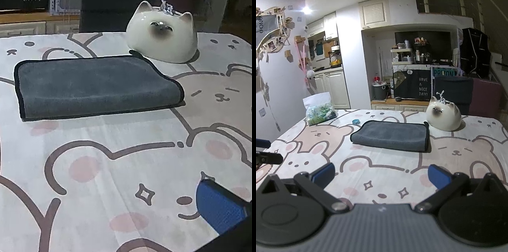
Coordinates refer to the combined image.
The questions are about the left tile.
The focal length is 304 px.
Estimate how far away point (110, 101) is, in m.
0.521
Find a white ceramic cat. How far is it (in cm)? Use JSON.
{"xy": [162, 38], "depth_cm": 66.8}
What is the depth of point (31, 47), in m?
0.698
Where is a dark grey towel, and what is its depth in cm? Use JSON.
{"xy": [94, 86], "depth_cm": 57.1}
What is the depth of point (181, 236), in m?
0.345
